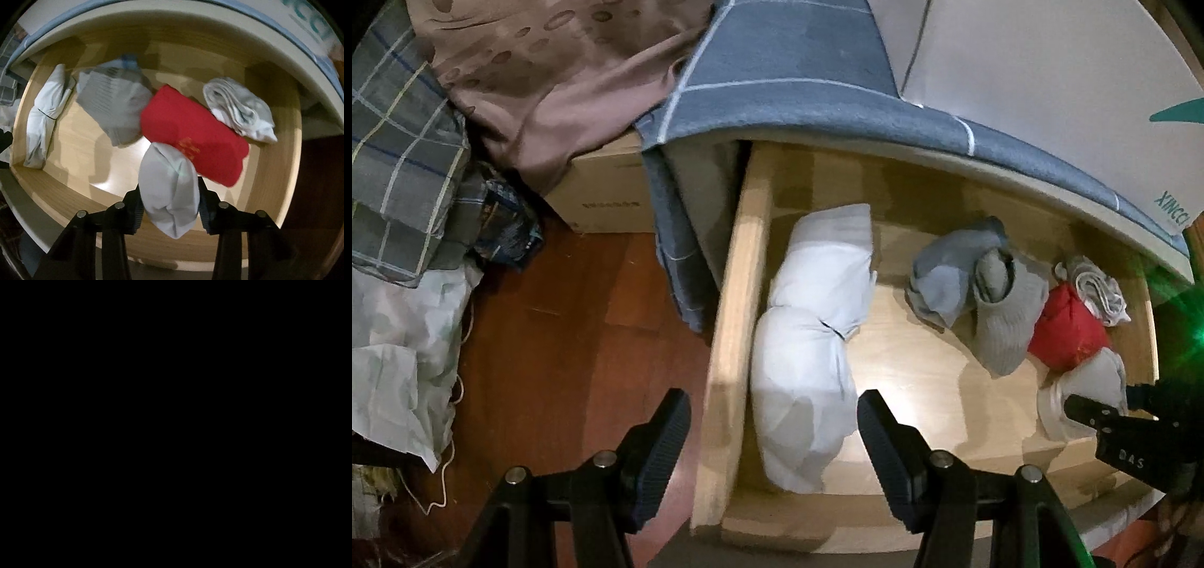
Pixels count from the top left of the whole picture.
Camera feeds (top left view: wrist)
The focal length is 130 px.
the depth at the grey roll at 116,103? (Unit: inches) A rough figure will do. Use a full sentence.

The grey roll at 116,103 lies at roughly 5 inches from the camera.

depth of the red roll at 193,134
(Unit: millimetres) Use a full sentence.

From the lens, the red roll at 193,134 is about 122 millimetres away.

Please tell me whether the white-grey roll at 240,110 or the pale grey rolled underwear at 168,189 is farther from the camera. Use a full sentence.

From the camera's viewpoint, the farther of the white-grey roll at 240,110 and the pale grey rolled underwear at 168,189 is the white-grey roll.

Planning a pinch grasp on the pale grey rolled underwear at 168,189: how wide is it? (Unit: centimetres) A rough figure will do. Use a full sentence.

The width of the pale grey rolled underwear at 168,189 is 4 centimetres.

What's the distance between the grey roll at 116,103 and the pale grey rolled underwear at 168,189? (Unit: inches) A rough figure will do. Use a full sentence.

The direct distance between the grey roll at 116,103 and the pale grey rolled underwear at 168,189 works out to 4 inches.

